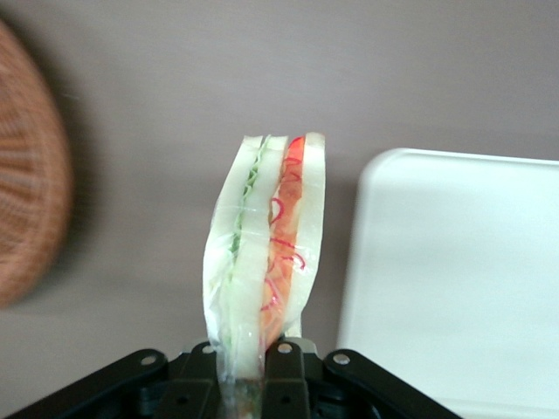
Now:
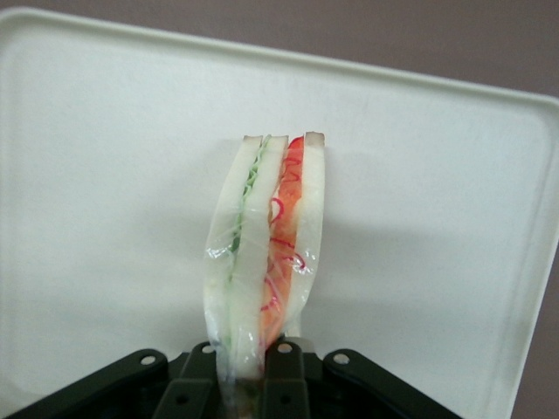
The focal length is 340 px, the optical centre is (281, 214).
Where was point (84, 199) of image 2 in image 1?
[417, 263]
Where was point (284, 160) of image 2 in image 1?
moved
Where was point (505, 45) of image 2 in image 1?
out of view
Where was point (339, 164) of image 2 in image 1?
out of view
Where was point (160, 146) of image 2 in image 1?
[477, 225]
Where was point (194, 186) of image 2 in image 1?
[498, 251]
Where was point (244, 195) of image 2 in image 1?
moved
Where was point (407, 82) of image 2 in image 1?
out of view
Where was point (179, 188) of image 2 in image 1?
[487, 253]
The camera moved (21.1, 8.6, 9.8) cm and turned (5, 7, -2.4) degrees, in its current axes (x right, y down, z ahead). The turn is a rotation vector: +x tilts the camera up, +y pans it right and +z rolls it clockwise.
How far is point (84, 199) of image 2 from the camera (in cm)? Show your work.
Same point in image 1: (417, 263)
Lens distortion: small
Corrected for the turn = (417, 263) rotated by (-5, -7, 2.4) degrees = (370, 296)
Shift in x = 370 - 84 = 286 px
Pixels from centre = 370 - 281 = 89 px
Depth = (focal length * move right - pixels from centre * move ahead) / shift = (340 * 21.1 - 89 * 9.8) / 286 = (7174 - 872.2) / 286 = 6301.8 / 286 = 22.0 cm
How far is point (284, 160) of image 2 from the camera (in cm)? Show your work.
Same point in image 1: it moved, so can't triangulate
Estimated depth ~ 15.2 cm
